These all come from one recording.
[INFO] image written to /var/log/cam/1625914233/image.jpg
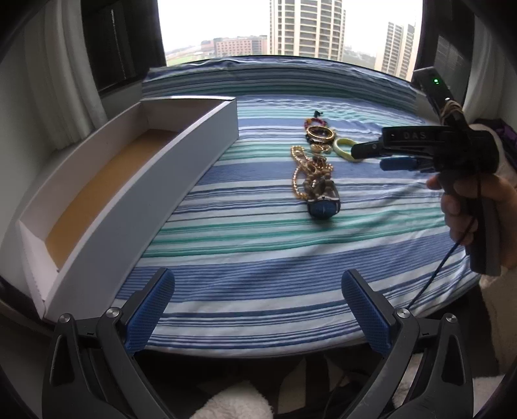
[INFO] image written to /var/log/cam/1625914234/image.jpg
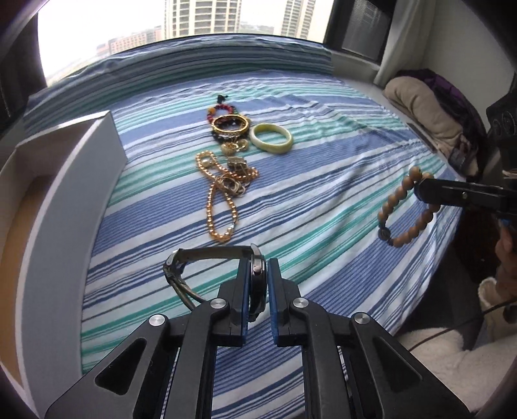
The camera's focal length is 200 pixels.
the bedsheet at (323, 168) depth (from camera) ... 31 cm
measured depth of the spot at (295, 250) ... 23 cm
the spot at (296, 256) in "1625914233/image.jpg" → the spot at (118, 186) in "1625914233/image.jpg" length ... 38 cm
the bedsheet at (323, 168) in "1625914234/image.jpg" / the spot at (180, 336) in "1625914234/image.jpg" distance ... 31 cm
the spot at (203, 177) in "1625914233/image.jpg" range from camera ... 35 cm
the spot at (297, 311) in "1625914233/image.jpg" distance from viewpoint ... 21 cm
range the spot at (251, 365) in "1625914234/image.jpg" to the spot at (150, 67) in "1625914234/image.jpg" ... 68 cm
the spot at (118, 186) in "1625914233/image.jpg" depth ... 35 cm
